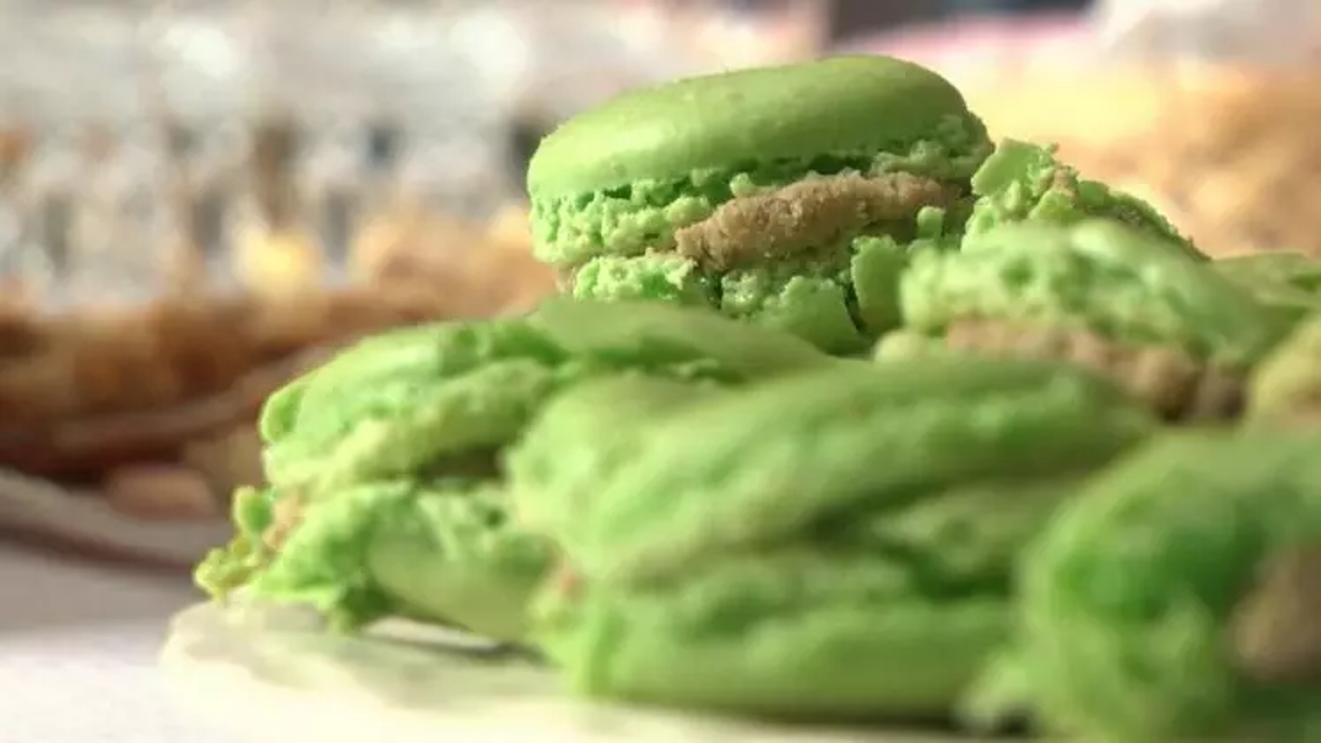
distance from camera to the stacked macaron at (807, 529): 8.8 inches
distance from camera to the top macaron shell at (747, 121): 11.3 inches
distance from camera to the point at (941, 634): 8.6 inches
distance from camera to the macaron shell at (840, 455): 8.6 inches
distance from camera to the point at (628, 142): 11.4 inches
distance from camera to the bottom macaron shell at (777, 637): 8.6 inches
